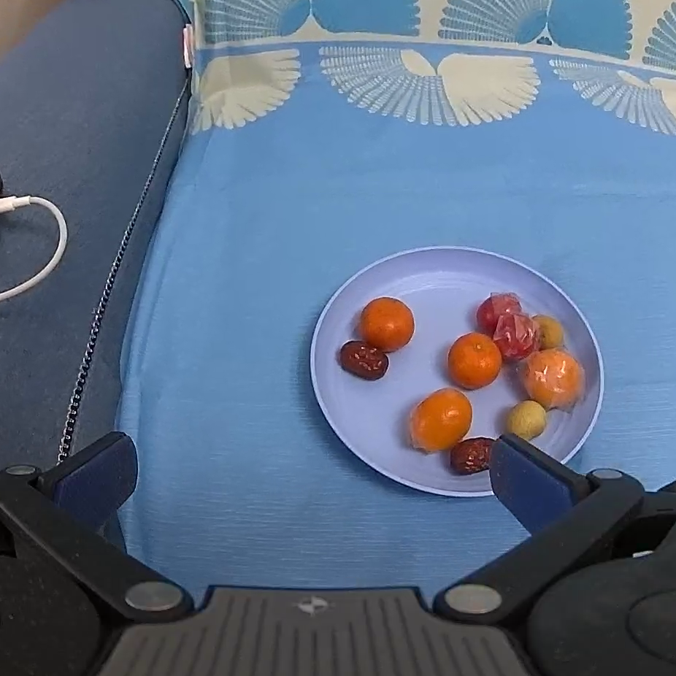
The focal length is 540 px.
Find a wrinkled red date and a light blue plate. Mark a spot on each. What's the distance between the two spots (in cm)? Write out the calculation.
Wrinkled red date: pixel (359, 358), depth ≈ 36.2 cm
Light blue plate: pixel (440, 285), depth ≈ 41.1 cm
Difference across the image ≈ 8.4 cm
Depth difference = 41.1 − 36.2 = 4.9 cm
Total distance = √(difference across the image² + depth difference²) = √(8.4² + 4.9²) = 9.7 cm
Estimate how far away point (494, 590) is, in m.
0.061
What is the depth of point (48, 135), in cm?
36.2
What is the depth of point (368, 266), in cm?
44.4
